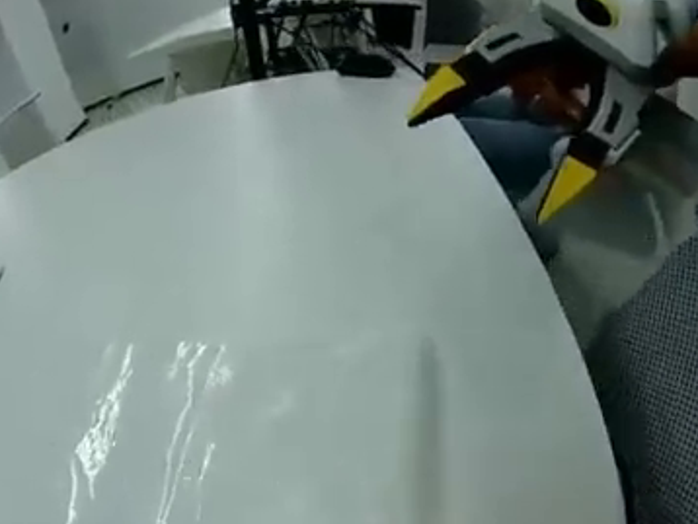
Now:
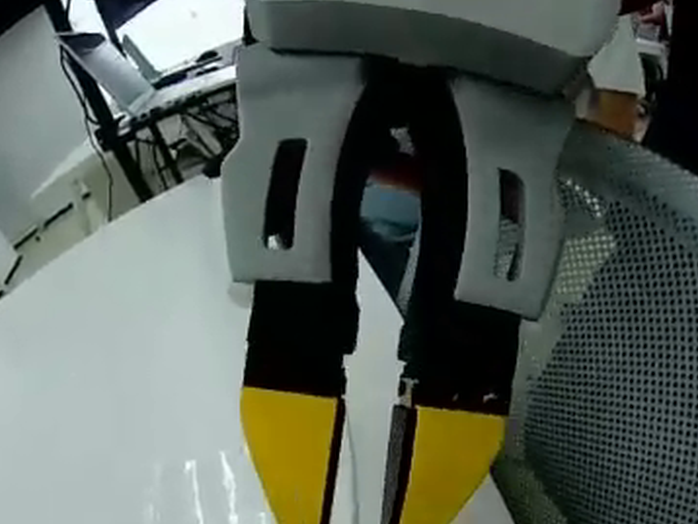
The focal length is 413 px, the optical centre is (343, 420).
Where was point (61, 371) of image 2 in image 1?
[165, 188]
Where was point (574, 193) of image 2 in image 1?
[688, 177]
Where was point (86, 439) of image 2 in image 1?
[190, 242]
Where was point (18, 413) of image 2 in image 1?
[105, 217]
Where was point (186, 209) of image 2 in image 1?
[316, 93]
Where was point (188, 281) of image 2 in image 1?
[319, 145]
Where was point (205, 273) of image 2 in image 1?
[338, 143]
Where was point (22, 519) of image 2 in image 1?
[90, 303]
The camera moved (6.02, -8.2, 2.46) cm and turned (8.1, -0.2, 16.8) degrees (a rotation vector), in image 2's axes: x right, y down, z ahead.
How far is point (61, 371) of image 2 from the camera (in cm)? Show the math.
In image 1: (165, 188)
Lens distortion: too large to triangulate
Estimated depth ≈ 38.2 cm
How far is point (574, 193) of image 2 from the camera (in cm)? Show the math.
In image 1: (688, 177)
Lens distortion: too large to triangulate
Estimated depth ≈ 16.4 cm
